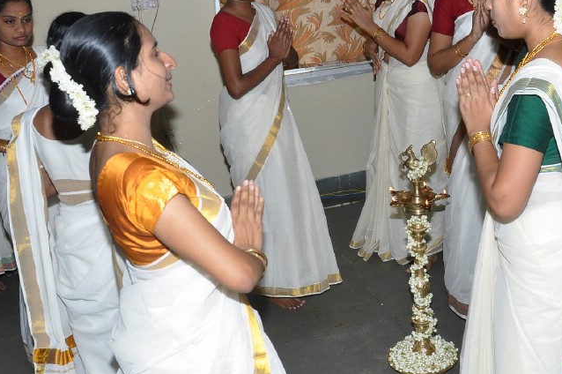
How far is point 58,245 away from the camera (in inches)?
104

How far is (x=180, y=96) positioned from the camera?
486cm

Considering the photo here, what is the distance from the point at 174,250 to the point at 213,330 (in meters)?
0.24

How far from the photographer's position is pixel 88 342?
2720 millimetres

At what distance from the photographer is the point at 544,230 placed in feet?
6.24

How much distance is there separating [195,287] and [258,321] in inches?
10.0

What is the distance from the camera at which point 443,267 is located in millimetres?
3936

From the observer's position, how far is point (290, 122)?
147 inches

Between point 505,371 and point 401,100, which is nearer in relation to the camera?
point 505,371

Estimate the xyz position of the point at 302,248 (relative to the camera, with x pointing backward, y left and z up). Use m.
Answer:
(-3.75, -0.11, -0.31)

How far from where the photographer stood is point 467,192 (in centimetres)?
331

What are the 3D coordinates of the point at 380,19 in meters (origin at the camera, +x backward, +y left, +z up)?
(-3.92, -0.51, 0.85)

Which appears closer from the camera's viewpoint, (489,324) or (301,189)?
(489,324)

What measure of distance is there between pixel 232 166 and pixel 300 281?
0.66 metres

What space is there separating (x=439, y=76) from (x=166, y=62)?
2.06m

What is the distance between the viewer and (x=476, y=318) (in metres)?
2.09

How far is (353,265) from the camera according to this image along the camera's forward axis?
13.4 feet

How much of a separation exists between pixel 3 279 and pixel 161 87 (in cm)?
304

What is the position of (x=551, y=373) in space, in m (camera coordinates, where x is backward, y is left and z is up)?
(-1.95, -0.73, -0.50)

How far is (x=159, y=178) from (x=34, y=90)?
176cm

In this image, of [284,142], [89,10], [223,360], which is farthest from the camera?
[89,10]

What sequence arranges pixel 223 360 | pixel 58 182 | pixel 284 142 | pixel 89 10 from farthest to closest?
pixel 89 10, pixel 284 142, pixel 58 182, pixel 223 360
